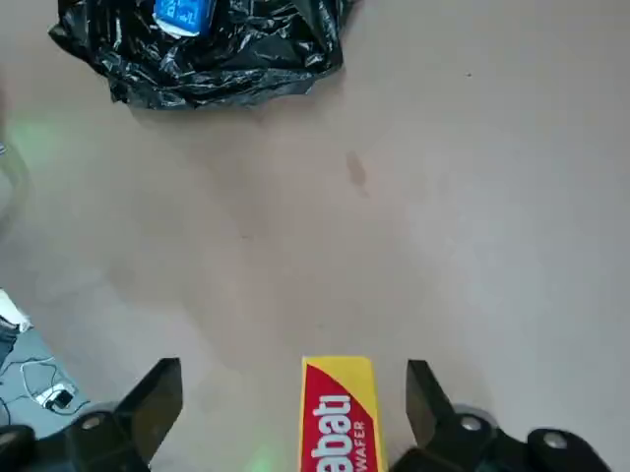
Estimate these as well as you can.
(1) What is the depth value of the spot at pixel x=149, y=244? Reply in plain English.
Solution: Looks like 0.656 m.
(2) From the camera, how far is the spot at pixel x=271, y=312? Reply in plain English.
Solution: 0.687 m from the camera.
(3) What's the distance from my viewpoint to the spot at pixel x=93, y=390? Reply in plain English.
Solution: Maybe 0.820 m.
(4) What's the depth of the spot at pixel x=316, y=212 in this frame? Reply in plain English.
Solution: I'd estimate 0.598 m.
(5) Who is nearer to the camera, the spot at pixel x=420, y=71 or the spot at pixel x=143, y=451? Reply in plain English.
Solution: The spot at pixel x=143, y=451 is closer.
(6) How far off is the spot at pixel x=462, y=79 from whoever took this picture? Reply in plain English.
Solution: Maybe 0.499 m.
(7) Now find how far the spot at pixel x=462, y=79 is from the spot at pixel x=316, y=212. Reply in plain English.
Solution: The distance is about 0.274 m.
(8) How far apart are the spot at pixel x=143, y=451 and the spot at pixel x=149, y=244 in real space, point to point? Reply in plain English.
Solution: Close to 0.593 m.
